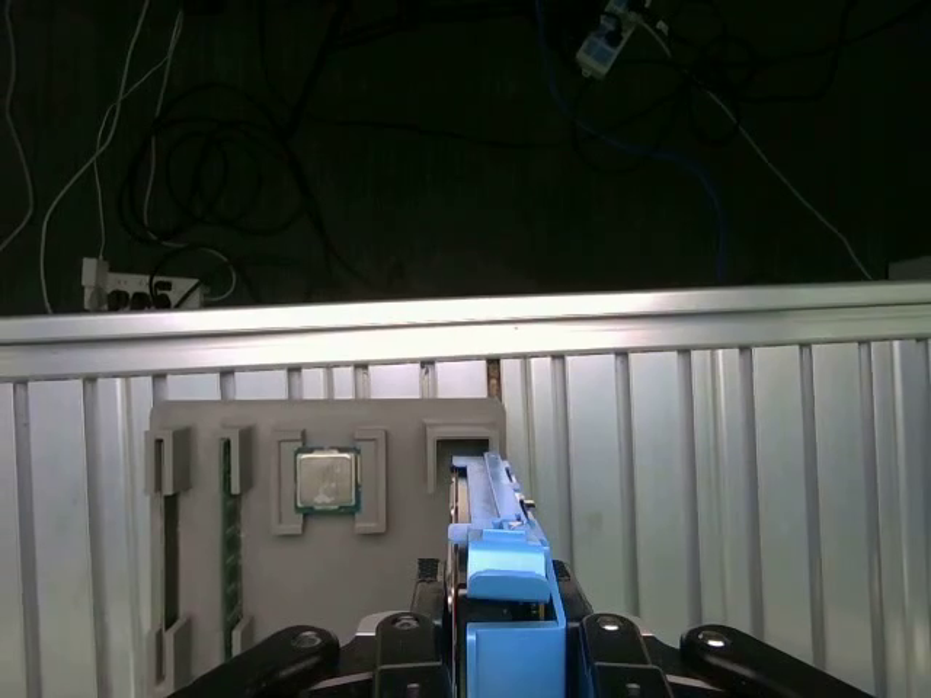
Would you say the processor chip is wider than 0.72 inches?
Yes.

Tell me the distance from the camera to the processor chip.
About 12.8 inches.

